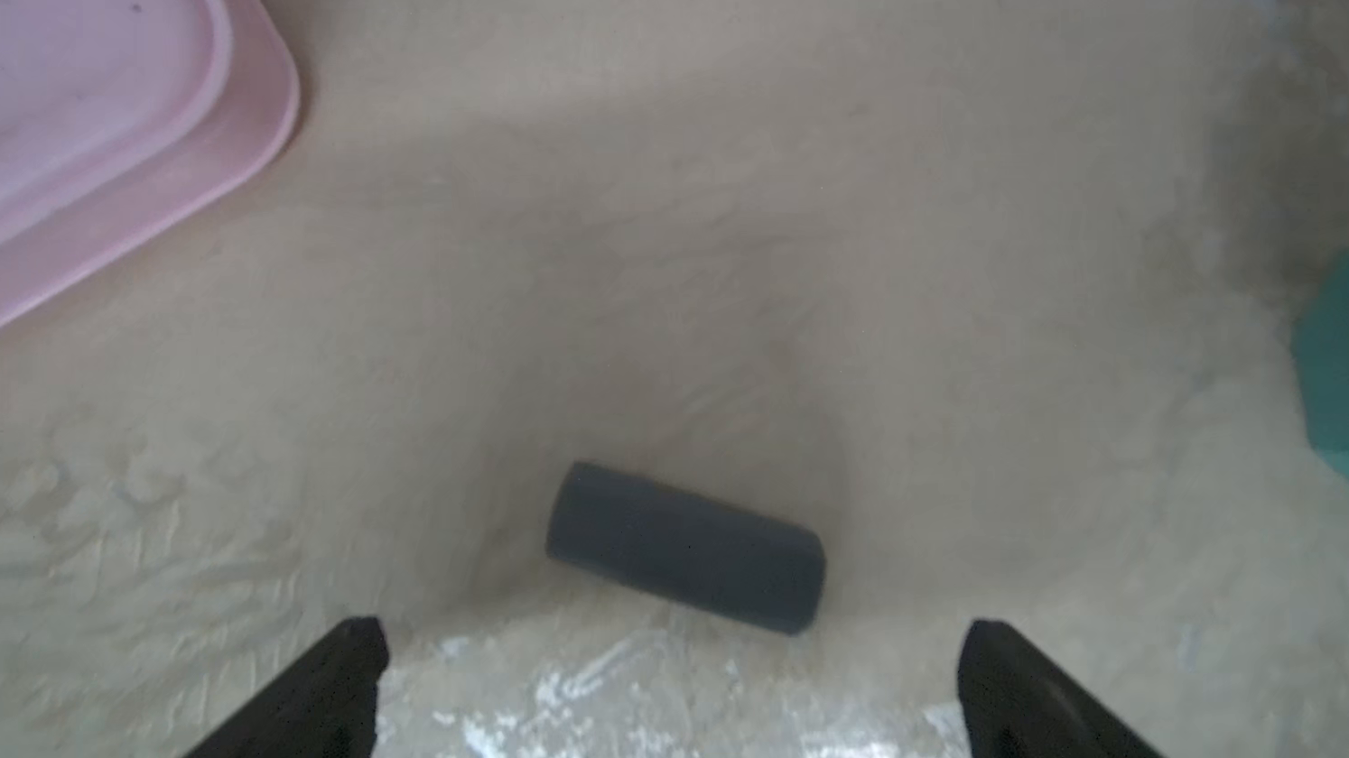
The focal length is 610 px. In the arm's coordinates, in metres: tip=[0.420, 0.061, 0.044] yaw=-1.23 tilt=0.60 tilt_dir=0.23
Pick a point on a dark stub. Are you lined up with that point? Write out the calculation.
Dark stub: pixel (683, 560)
Going straight down, the gripper lands at: (667, 610)
Offset right in the picture ≈ 0.002 m
Offset up in the picture ≈ 0.009 m
Picture right, in the arm's axes = (cos(yaw), sin(yaw)) = (cos(-1.23), sin(-1.23)) = (0.334, -0.942)
Picture up, in the arm's axes = (-sin(yaw), cos(yaw)) = (0.942, 0.334)
Move = offset right × picture right + offset up × picture up = 0.002 × (0.334, -0.942) + 0.009 × (0.942, 0.334) = (0.009, 0.001) m
Target = tip + move = (0.420, 0.061) + (0.009, 0.001) = (0.429, 0.062) m
Length of the move = √(0.009² + 0.001²) = 0.009 m
Lined up (within 0.02 m)? 0.009 < 0.02, so yes
